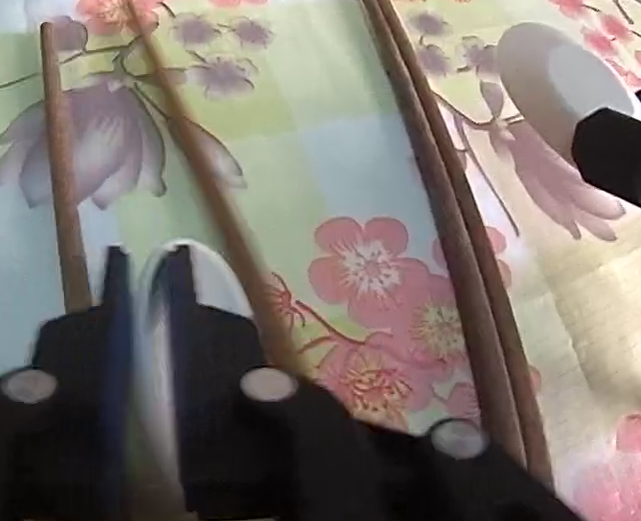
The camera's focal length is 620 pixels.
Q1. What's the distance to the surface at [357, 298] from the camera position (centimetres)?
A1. Roughly 16.0 cm.

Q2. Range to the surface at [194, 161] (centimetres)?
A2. The depth is 16.8 cm.

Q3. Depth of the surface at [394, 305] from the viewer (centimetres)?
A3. The camera is 16.2 cm from the surface at [394, 305].

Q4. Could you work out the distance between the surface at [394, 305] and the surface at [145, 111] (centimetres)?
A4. approx 9.1 cm

